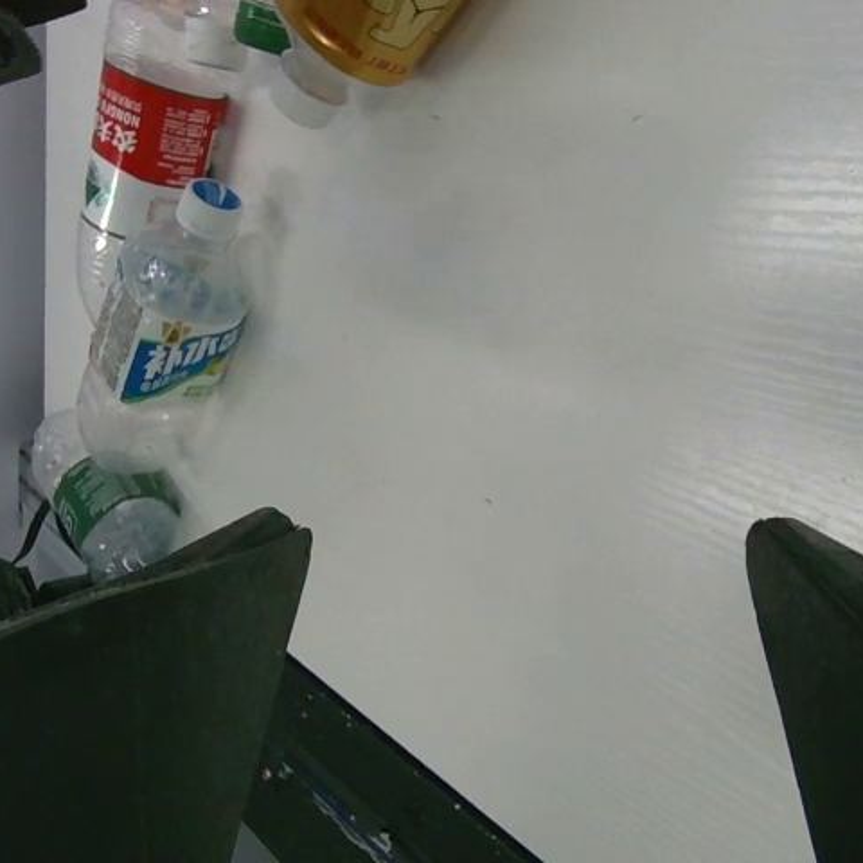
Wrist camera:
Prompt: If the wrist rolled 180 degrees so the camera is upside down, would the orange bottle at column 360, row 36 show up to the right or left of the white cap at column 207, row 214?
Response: Left

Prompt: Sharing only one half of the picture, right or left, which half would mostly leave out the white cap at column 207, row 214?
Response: Right

